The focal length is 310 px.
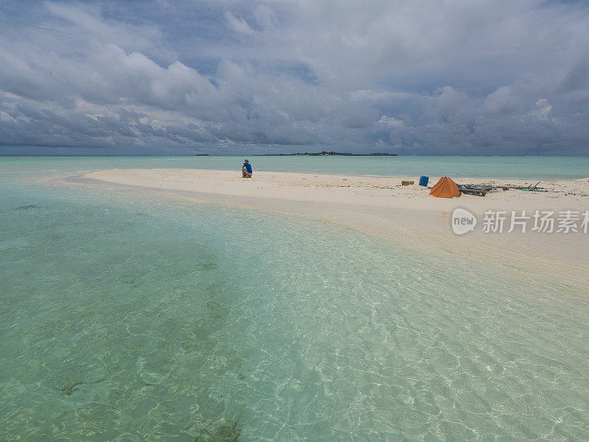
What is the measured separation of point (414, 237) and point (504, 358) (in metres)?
7.18

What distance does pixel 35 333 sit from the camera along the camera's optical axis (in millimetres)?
5921

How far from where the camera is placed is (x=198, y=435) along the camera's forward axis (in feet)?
12.7

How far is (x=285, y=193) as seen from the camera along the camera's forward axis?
24598 millimetres

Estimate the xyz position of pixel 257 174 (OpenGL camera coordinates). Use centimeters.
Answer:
(-554, 709, -4671)

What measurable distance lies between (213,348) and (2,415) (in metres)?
2.78

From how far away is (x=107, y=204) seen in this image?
19742mm

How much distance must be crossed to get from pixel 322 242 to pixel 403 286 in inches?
170

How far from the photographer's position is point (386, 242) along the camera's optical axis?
11377mm

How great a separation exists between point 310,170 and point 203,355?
53470 mm

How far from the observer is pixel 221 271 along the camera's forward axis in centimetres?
908

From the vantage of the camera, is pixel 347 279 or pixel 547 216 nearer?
pixel 347 279

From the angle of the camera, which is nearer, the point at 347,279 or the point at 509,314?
the point at 509,314

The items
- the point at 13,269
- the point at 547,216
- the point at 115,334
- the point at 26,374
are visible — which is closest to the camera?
the point at 26,374

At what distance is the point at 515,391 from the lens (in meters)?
4.40

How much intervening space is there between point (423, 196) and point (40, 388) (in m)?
22.2

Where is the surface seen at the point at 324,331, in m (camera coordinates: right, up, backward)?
(0.60, -2.18, -6.04)

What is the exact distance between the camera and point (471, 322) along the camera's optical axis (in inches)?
240

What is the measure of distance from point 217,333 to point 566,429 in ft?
17.9

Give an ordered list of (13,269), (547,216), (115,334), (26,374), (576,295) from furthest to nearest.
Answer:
(547,216), (13,269), (576,295), (115,334), (26,374)

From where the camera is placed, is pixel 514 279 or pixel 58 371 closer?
pixel 58 371

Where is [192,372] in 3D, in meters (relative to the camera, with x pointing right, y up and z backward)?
(-1.62, -2.41, -4.94)

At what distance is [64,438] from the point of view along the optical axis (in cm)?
385
